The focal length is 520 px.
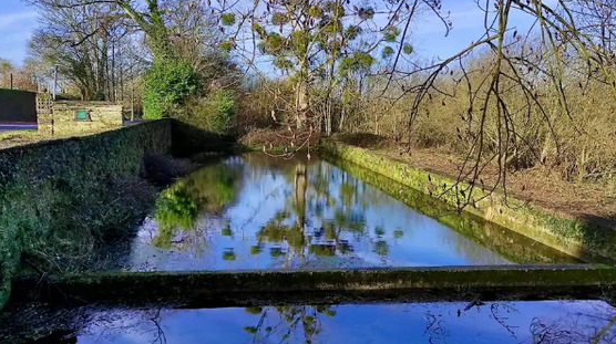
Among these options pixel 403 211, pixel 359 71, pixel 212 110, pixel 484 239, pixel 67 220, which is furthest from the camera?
pixel 212 110

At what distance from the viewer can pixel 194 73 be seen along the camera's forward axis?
2478 centimetres

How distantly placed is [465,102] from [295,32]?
13417mm

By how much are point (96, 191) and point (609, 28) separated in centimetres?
890

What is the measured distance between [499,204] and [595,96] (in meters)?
3.01

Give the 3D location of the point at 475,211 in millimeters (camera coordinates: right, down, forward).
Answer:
(3725, 890, 11690)

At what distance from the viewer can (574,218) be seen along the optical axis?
28.5ft

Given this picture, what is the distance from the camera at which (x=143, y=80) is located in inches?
1077

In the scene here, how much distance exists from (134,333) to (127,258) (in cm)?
287

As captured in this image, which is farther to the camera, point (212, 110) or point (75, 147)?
point (212, 110)

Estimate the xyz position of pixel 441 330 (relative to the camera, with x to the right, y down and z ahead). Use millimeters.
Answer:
(1377, 1637, 5390)

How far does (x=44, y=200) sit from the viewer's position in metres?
7.09

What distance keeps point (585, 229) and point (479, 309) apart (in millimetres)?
3444

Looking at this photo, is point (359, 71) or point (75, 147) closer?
point (75, 147)

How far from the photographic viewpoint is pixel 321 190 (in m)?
14.9

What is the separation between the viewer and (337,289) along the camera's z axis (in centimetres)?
622

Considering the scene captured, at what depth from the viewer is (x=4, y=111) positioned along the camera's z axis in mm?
26760

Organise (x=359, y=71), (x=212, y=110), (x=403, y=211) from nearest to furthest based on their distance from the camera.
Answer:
(x=403, y=211), (x=359, y=71), (x=212, y=110)

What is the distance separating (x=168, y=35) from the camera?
4.38 meters

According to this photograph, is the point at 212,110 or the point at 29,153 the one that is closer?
the point at 29,153

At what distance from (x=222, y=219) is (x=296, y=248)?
2656 mm

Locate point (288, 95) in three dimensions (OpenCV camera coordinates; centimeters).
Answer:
(-15, -60, 412)

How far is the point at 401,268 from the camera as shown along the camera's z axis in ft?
21.0
